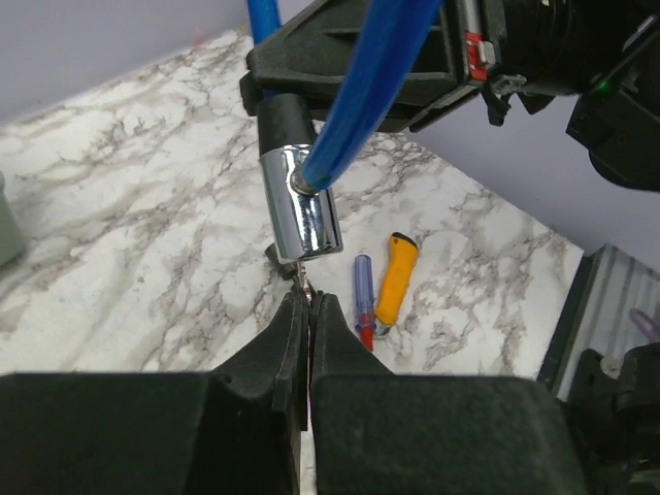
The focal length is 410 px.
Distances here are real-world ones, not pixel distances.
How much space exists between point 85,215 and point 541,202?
0.644m

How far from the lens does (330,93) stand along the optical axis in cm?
15.5

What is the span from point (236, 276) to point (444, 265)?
271mm

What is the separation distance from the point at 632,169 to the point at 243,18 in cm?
75.0

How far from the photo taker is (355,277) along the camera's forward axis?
48.7cm

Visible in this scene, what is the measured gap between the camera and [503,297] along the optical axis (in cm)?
53.2

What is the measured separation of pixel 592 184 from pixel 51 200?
717mm

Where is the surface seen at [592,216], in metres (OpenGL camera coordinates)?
(0.396, 0.056, -0.612)

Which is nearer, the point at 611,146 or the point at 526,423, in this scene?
the point at 526,423

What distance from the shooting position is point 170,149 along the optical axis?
0.548 m

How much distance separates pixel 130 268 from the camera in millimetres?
440

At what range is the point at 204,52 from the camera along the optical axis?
26.96 inches

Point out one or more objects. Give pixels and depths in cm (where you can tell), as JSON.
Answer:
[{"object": "key", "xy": [302, 276]}, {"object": "chrome lock cylinder", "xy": [299, 211], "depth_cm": 13.5}]

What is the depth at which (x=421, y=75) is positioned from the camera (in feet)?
0.520

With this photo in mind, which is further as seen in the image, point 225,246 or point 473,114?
point 473,114

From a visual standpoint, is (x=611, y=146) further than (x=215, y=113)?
No

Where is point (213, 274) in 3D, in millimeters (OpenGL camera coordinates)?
(-136, -25, -458)

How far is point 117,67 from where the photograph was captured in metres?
0.601
